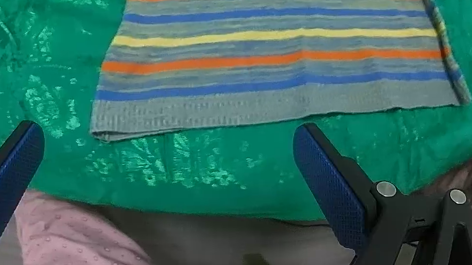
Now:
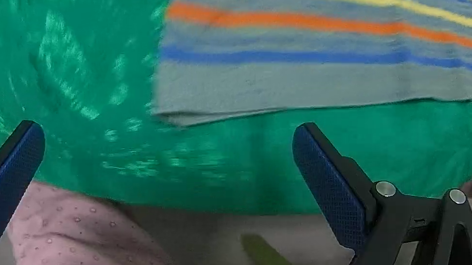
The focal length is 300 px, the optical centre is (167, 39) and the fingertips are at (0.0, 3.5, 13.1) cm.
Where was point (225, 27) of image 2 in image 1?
[142, 74]
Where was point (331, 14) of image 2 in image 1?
[230, 55]
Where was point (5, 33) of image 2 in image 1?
[5, 87]
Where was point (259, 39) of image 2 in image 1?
[167, 80]
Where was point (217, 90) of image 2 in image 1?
[133, 117]
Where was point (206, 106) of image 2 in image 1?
[125, 128]
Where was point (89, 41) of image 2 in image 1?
[56, 89]
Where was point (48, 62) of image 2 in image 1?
[31, 103]
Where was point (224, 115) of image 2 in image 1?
[138, 134]
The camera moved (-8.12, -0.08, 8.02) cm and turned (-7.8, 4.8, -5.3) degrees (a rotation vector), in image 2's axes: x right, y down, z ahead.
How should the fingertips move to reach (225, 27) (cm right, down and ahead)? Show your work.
Match in image 1: (142, 74)
Lens distortion: small
Corrected for the turn = (142, 74) rotated by (7.8, -4.8, 5.3) degrees = (115, 30)
Parallax in x = 115 - 225 = -110 px
Pixels from centre = 115 - 167 = -52 px
Depth = (focal length * move right - pixels from centre * move ahead) / parallax = (300 * (-8.12) - (-52) * 8.02) / (-110) = (-2436 - (-417.04)) / (-110) = -2018.96 / (-110) = 18.4 cm
Right of the camera ~ 3.7 cm
Down from the camera ~ -0.8 cm
From the fingertips = (right, down, depth) - fingertips = (3.7, -0.8, 18.4) - (0.0, 3.5, 13.1) = (3.7, -4.3, 5.3) cm
Is that point where the fingertips would close? no
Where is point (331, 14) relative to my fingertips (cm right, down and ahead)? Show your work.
Match in image 1: (230, 55)
Lens distortion: too large to triangulate
Depth ~ 19.1 cm
Right of the camera ~ 11.8 cm
Down from the camera ~ -1.8 cm
From the fingertips = (right, down, depth) - fingertips = (11.8, -1.8, 19.1) - (0.0, 3.5, 13.1) = (11.8, -5.3, 6.0) cm
Is that point where the fingertips would close? no
